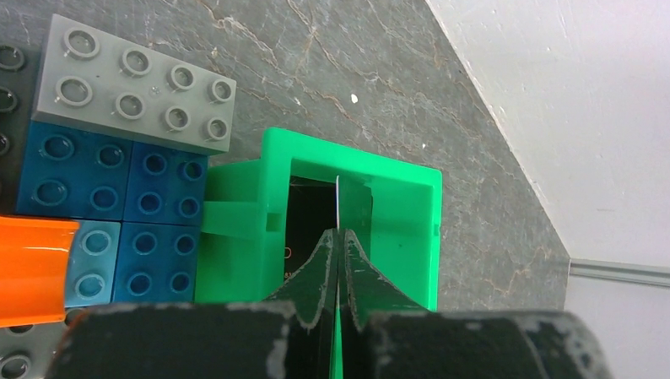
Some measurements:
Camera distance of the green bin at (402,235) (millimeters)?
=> 218 millimeters
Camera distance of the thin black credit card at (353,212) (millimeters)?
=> 212 millimeters
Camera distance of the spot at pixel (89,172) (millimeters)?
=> 136 millimeters
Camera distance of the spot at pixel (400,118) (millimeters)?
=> 319 millimeters
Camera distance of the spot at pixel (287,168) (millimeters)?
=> 138 millimeters
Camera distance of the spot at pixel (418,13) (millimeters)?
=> 341 millimeters
